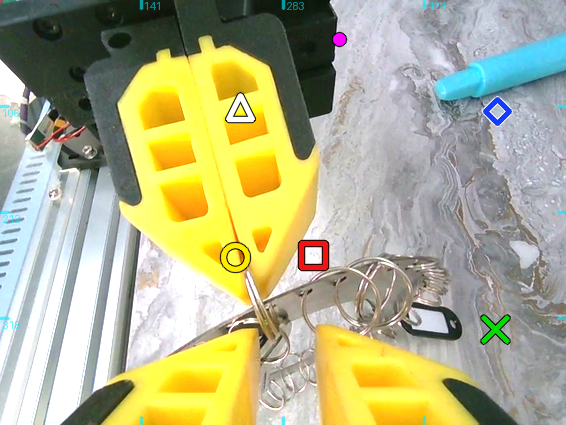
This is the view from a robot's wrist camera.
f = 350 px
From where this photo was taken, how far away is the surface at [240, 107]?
Approx. 87 millimetres
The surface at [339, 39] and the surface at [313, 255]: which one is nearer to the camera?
The surface at [313, 255]
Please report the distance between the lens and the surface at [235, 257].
Approx. 83 millimetres
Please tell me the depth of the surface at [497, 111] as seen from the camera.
Approx. 318 millimetres
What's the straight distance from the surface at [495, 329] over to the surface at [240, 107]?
Approx. 225 millimetres
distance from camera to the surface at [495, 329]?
Approx. 222 millimetres
